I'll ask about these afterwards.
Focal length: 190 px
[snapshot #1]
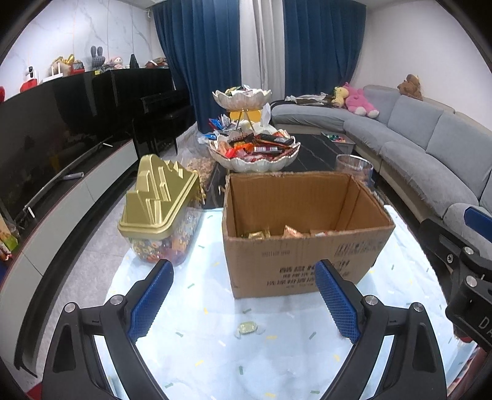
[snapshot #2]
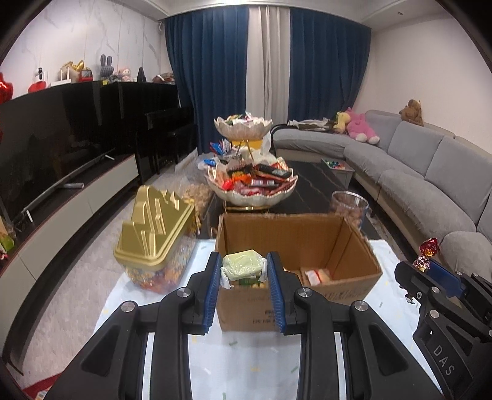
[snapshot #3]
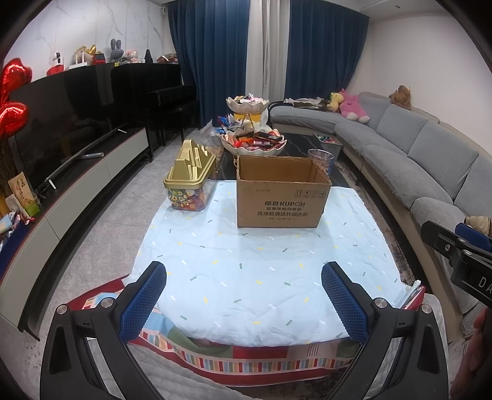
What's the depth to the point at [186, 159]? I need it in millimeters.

The point at [186, 159] is at a depth of 523 mm.

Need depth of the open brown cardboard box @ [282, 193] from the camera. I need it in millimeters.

Seen from the camera, the open brown cardboard box @ [282, 193] lies at a depth of 441 mm.

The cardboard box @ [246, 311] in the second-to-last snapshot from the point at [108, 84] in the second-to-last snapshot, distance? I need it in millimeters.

The direct distance between the cardboard box @ [246, 311] in the second-to-last snapshot and the point at [108, 84] in the second-to-last snapshot works out to 1926 mm.

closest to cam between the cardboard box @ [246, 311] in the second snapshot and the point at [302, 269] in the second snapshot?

Between the point at [302, 269] in the second snapshot and the cardboard box @ [246, 311] in the second snapshot, the nearer to the camera turns out to be the cardboard box @ [246, 311] in the second snapshot.

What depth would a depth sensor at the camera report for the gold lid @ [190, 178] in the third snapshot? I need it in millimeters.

The gold lid @ [190, 178] in the third snapshot is at a depth of 514 mm.

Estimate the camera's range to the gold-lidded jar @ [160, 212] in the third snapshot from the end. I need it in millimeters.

From where the picture was taken, the gold-lidded jar @ [160, 212] in the third snapshot from the end is about 301 mm away.

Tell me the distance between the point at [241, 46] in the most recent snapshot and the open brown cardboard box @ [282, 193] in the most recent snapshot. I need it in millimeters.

The straight-line distance between the point at [241, 46] in the most recent snapshot and the open brown cardboard box @ [282, 193] in the most recent snapshot is 2714 mm.

